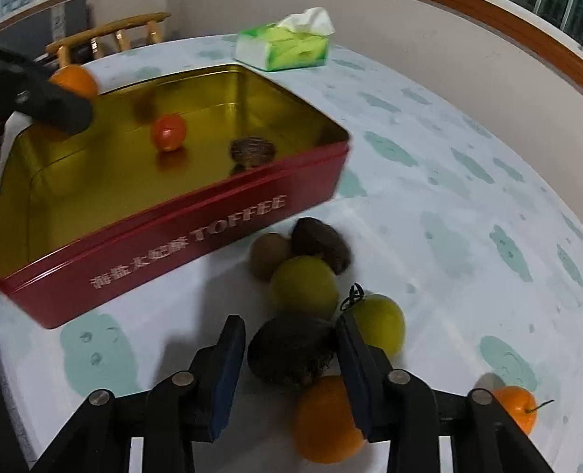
measured depth of pixel (330, 80) (cm): 39.7
measured depth of pixel (509, 347) (cm): 15.3
measured depth of pixel (494, 312) (cm): 17.1
measured depth of pixel (327, 316) (cm): 13.2
measured depth of pixel (499, 333) (cm): 15.9
measured depth of pixel (461, 413) (cm): 5.8
pixel (509, 347) distance from pixel (494, 312) (cm): 3.0
